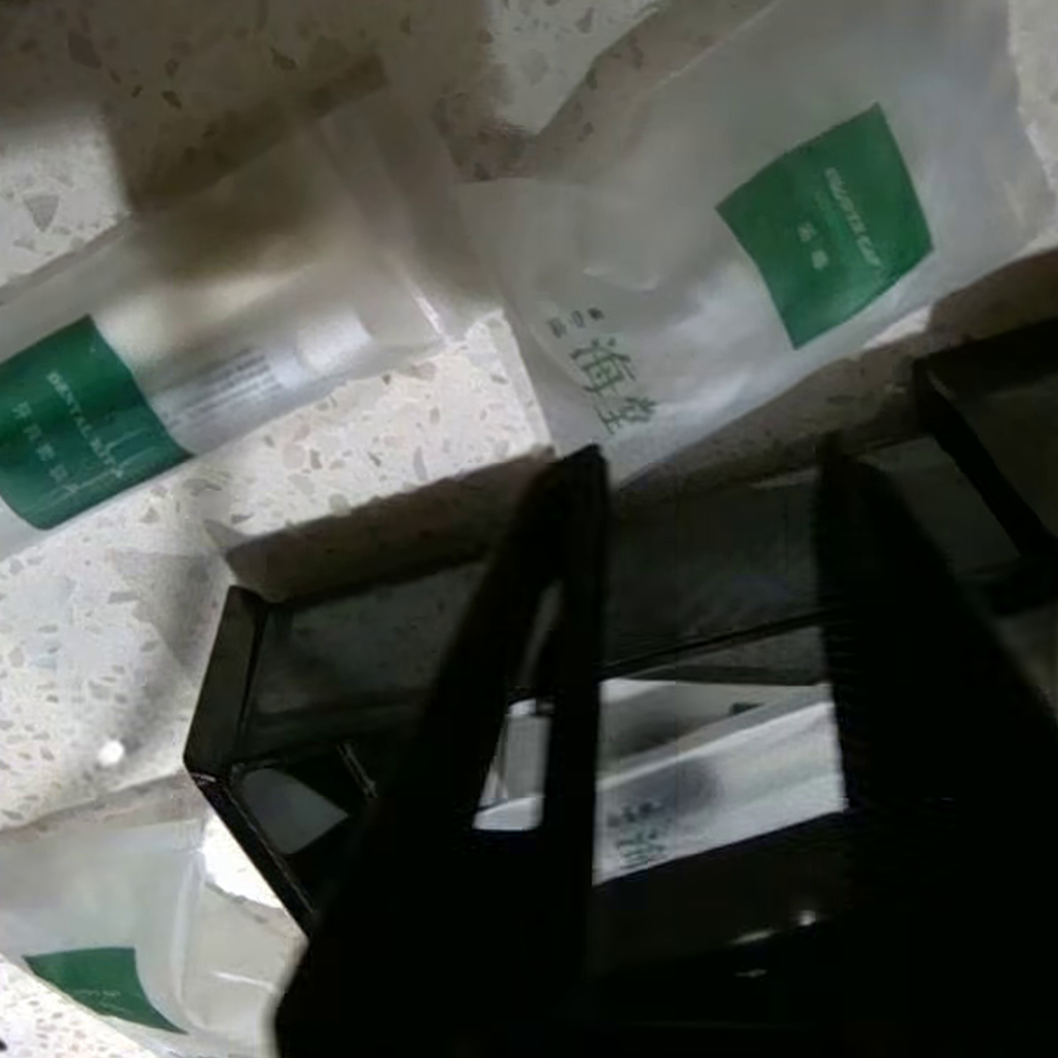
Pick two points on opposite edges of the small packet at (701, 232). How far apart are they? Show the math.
Real span ≈ 8.3 cm
Edges: (519, 339), (1006, 55)
Apparent span = √((1006 − 519)² + (339 − 55)²) = 564 px
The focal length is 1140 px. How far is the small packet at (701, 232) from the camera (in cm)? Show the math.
Depth = focal length × real span ÷ apparent span = 1140 × 8.3 ÷ 564 = 16.8 cm
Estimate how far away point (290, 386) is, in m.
0.177
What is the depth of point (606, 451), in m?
0.183
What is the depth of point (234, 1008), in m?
0.257
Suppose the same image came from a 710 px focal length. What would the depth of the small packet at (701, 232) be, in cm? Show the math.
Depth = focal length × real span ÷ apparent span = 710 × 8.3 ÷ 564 = 10.4 cm
